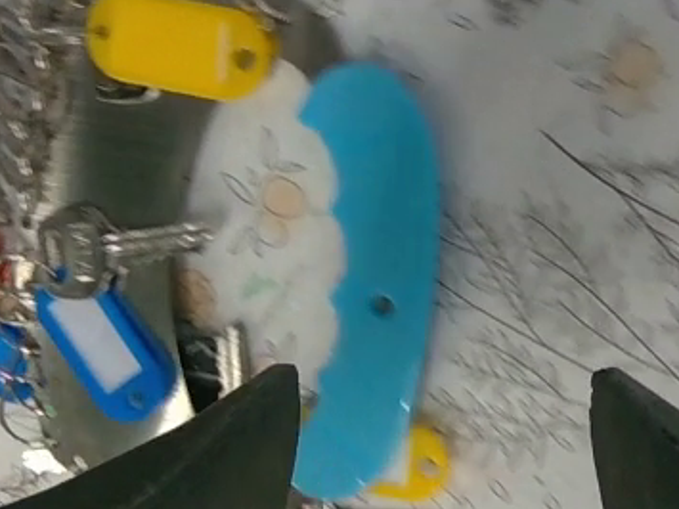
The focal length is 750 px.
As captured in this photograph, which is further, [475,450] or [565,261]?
[475,450]

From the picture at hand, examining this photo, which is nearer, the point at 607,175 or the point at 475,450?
the point at 607,175

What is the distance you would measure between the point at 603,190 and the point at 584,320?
0.109 ft

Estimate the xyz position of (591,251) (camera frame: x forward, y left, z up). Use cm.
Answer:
(17.6, -6.1, 0.1)

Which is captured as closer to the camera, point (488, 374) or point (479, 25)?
point (479, 25)

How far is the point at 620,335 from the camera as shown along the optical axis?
17.9cm

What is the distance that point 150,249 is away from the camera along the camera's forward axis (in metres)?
0.215

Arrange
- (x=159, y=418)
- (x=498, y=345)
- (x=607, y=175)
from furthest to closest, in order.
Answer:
(x=159, y=418) > (x=498, y=345) > (x=607, y=175)

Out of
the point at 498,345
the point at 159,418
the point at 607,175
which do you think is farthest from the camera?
the point at 159,418

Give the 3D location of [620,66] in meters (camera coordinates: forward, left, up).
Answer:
(0.163, -0.063, 0.043)

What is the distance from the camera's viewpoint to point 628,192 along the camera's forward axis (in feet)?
0.556

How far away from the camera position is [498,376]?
0.634 feet

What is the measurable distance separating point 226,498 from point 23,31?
0.163m

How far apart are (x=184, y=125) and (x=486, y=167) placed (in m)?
0.081

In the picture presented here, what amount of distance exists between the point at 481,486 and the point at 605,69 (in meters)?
0.116

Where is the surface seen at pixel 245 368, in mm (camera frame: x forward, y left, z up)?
(219, 26, -33)

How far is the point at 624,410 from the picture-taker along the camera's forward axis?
4.52 inches

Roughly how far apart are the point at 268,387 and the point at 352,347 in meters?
0.064

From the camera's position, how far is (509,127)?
176mm

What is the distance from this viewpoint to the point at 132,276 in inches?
8.53

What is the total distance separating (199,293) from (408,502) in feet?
0.278

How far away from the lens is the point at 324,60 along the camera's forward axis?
187 millimetres

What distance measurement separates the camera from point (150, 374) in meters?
0.216
